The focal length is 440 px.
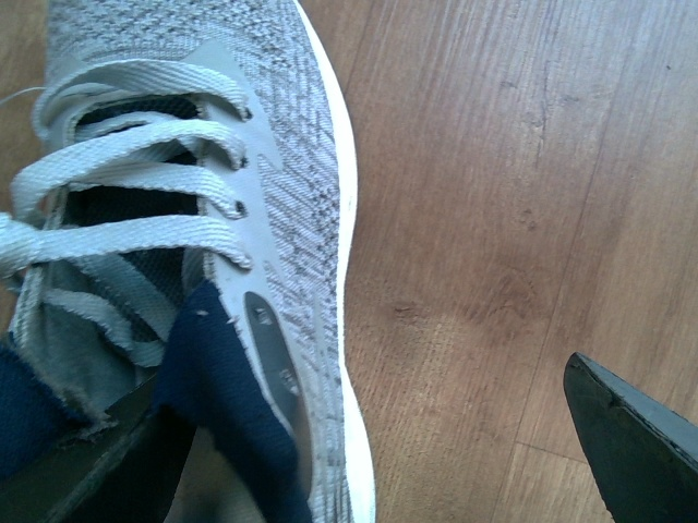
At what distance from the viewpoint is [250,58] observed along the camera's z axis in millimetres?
112

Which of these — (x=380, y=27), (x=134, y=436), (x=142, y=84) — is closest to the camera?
(x=134, y=436)

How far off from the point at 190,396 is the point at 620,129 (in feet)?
0.633

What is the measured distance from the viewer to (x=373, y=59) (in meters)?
0.175

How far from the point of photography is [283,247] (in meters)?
0.095

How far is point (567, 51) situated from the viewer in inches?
7.03

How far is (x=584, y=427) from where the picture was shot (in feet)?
0.299

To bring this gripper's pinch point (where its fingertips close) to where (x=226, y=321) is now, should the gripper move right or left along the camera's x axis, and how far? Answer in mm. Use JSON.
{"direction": "left", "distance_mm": 27}

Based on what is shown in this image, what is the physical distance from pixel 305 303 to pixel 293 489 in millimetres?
40

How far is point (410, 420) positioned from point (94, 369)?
0.408 ft

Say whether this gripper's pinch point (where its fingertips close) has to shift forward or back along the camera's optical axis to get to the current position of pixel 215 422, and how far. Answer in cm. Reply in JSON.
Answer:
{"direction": "back", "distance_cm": 3.4}

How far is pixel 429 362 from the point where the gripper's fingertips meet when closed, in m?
0.081

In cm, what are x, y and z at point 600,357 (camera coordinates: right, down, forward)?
(10.4, 3.8, 17.8)

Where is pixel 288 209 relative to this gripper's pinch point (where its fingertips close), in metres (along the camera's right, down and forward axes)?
(-0.022, -0.036, 0.002)

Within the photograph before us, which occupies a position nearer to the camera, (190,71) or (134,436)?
(134,436)

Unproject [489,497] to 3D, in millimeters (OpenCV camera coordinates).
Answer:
(57, 95, 177)

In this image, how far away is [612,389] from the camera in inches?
3.28

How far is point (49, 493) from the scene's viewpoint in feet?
0.190

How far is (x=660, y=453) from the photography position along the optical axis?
0.072m

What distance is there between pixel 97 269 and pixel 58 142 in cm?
2.9

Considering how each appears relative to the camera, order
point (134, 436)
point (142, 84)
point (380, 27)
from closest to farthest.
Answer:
point (134, 436) < point (142, 84) < point (380, 27)

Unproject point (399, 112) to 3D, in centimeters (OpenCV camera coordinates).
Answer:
(2.0, -6.2, 17.5)

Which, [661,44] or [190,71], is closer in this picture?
[190,71]

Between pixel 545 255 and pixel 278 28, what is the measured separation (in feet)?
0.429

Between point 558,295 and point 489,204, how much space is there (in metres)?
0.047

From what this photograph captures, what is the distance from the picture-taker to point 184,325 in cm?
6.6
